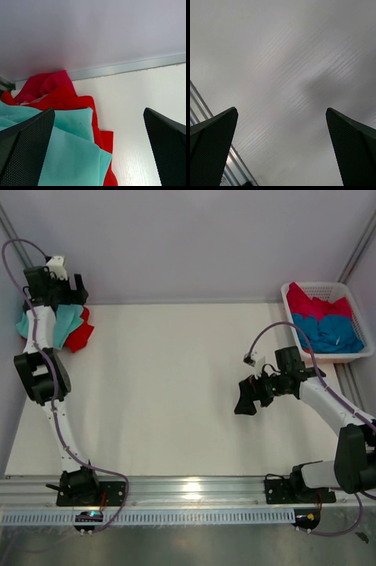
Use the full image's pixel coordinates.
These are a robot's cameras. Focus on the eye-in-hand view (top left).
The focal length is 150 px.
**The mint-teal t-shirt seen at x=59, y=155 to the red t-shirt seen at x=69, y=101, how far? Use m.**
0.090

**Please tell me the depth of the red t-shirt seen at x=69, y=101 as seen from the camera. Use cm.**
24.3

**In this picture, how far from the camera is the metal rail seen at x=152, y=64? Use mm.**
339

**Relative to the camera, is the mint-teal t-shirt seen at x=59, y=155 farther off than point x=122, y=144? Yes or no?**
No.

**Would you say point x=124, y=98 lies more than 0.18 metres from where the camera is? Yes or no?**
Yes.

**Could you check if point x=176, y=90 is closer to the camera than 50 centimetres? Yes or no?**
Yes.

